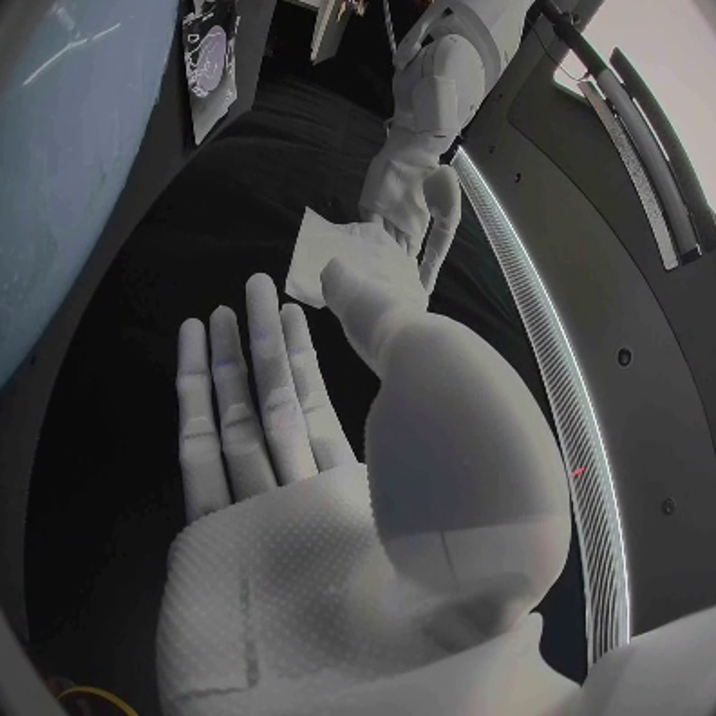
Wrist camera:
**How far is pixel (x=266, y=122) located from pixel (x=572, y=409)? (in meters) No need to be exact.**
roughly 2.23 m

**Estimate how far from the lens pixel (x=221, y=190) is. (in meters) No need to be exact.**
roughly 0.77 m

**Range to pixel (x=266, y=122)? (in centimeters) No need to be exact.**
roughly 108 cm

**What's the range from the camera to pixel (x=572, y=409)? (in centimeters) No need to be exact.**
roughly 109 cm

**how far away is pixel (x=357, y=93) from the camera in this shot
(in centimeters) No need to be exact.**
roughly 183 cm

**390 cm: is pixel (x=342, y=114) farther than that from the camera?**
no

